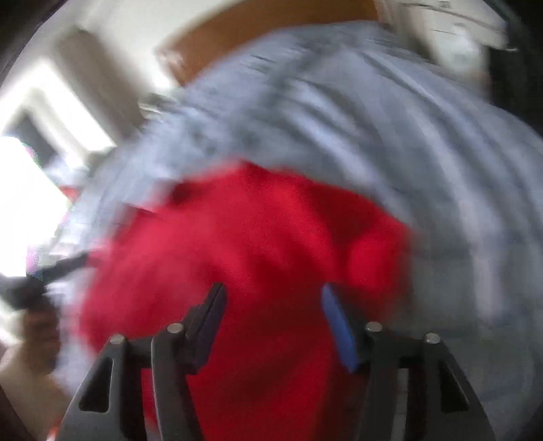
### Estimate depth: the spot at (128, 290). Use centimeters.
18.5 centimeters or so.

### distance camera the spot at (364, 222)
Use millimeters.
I'd say 135 millimeters.

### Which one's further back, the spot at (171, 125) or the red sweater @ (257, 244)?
My answer is the spot at (171, 125).

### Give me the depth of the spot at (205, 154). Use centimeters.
Estimated at 31.0 centimeters.

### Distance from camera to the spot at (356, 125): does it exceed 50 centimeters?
no

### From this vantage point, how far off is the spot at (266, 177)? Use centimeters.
Looks like 19.0 centimeters.

